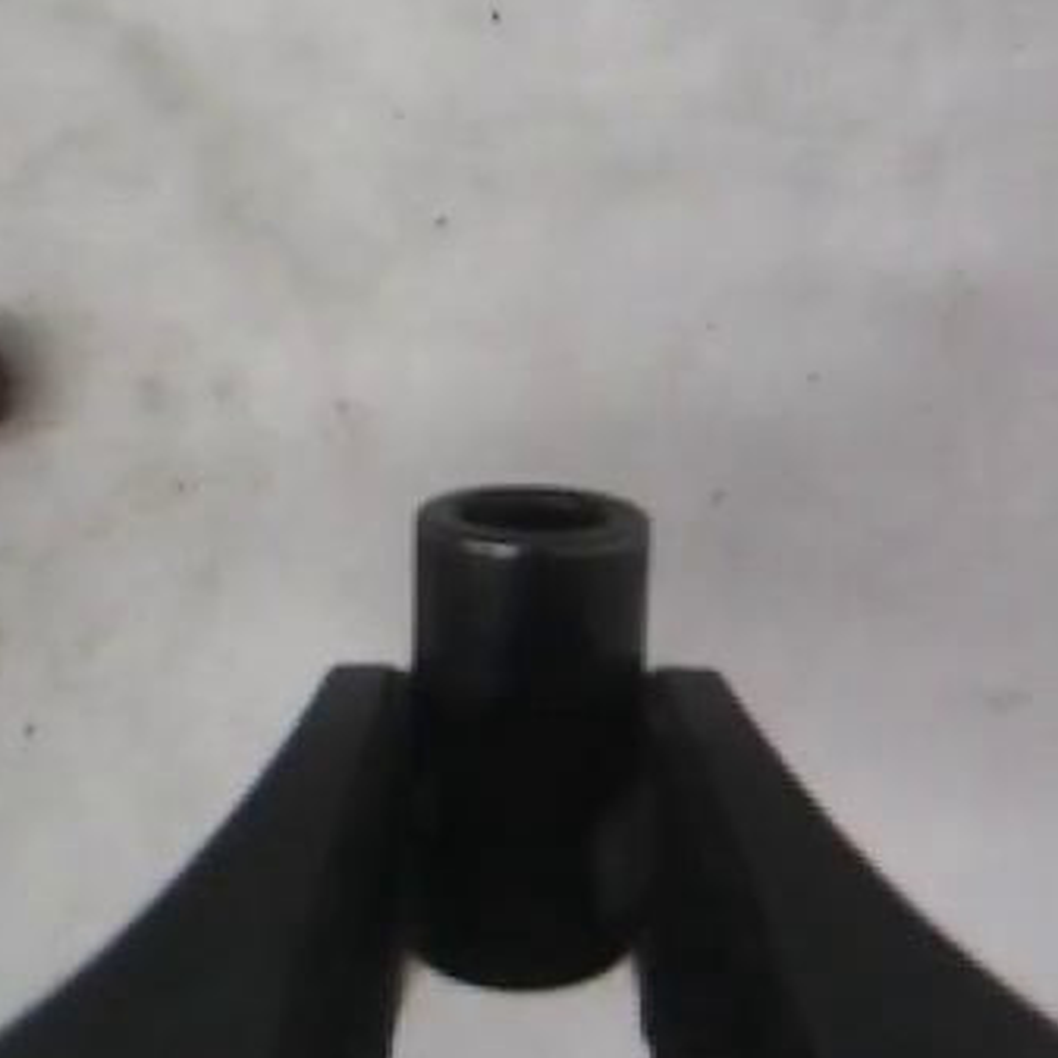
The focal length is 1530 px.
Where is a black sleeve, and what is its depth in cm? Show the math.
Position in the image: (532, 582)
Edges: (519, 988), (533, 489)
Apparent size = √((533 - 519)² + (988 - 489)²) = 499 px
Actual size ≈ 3.6 cm
Depth = focal length · actual size / apparent size = 1530 · 3.6 / 499 = 11.0 cm
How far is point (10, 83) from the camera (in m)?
0.204
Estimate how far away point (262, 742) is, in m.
0.220
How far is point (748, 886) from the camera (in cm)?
8.5
